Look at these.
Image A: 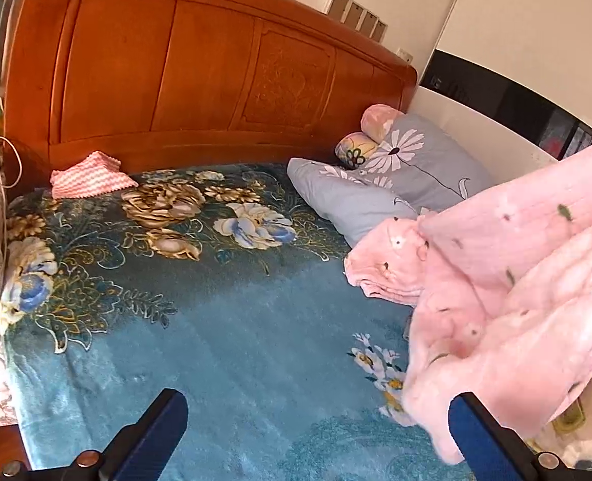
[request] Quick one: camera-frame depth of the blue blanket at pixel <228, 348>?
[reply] 43.2 centimeters
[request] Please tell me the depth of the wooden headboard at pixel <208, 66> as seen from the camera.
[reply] 79.2 centimeters
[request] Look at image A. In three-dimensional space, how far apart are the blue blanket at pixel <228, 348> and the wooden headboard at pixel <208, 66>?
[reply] 77.1 centimeters
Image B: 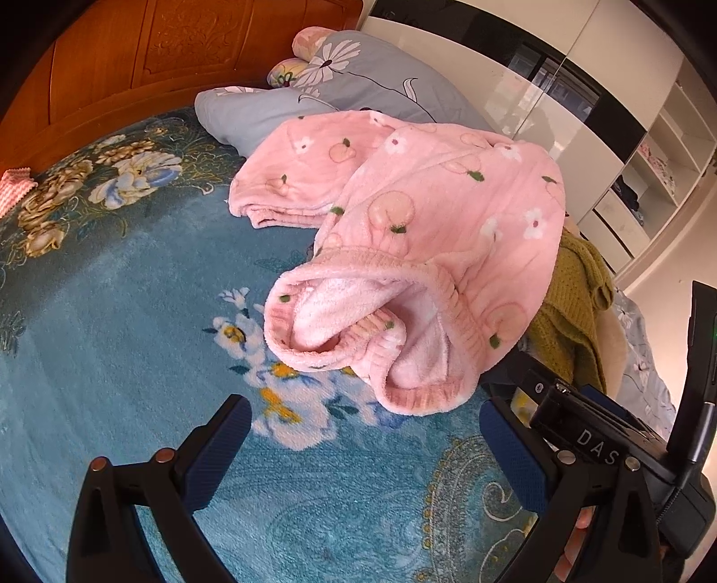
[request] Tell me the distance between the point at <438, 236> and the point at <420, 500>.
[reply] 25.3 centimeters
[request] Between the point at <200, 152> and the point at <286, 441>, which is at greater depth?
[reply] the point at <200, 152>
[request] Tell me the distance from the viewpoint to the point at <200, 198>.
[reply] 35.9 centimeters
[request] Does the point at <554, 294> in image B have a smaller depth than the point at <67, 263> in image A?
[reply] yes
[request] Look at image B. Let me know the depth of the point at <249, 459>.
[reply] 20.4 centimeters
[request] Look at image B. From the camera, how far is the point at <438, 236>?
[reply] 23.4 centimeters
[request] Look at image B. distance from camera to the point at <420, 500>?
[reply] 22.5 centimeters
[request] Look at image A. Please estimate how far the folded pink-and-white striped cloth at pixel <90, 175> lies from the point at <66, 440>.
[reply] 62.9 centimeters
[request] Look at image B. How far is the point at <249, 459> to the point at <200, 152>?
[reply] 57.7 centimeters
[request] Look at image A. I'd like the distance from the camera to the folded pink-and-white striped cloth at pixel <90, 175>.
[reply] 66.2 centimeters
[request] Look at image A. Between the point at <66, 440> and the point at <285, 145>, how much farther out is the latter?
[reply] 95.1 centimeters
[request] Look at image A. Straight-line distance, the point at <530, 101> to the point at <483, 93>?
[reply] 29.0 centimeters
